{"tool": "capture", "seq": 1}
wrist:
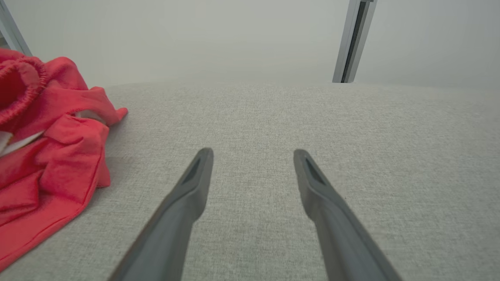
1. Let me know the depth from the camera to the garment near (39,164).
18.9 cm
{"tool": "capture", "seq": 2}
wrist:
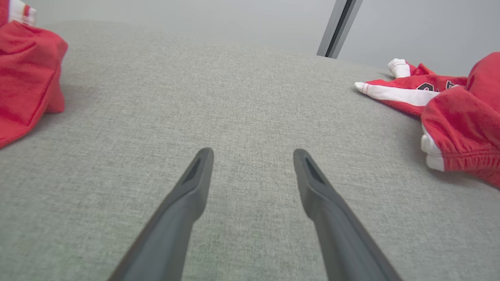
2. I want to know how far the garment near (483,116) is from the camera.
15.0 cm
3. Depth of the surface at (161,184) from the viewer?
14.1 cm
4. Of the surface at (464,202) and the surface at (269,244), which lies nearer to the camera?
the surface at (269,244)
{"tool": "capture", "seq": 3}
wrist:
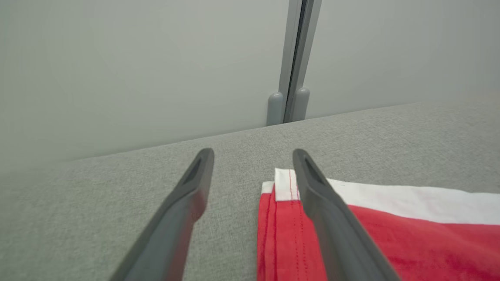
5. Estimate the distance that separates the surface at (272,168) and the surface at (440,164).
17.2 cm
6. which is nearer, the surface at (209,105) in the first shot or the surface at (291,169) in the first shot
the surface at (291,169) in the first shot
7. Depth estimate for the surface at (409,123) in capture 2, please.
22.7 cm
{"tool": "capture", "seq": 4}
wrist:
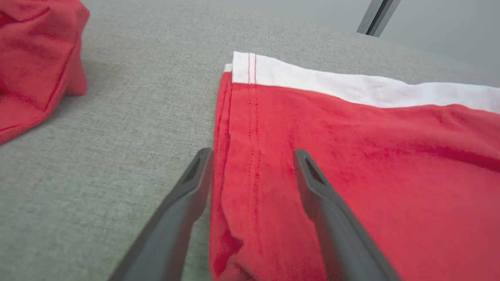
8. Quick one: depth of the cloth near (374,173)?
12.6 cm
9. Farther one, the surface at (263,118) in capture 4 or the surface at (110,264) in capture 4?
the surface at (263,118) in capture 4
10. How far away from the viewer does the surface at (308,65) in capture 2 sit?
30.8 cm
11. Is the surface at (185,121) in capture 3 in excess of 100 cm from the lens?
no
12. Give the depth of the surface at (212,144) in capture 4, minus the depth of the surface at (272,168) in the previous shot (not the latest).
-7.5 cm
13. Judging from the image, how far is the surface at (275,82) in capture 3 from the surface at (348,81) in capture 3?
21.5 cm
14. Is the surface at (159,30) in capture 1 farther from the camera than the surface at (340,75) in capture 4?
yes
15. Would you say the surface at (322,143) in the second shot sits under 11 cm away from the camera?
no
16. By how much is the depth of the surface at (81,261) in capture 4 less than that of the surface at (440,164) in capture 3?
11.0 cm
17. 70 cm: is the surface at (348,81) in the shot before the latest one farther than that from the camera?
no
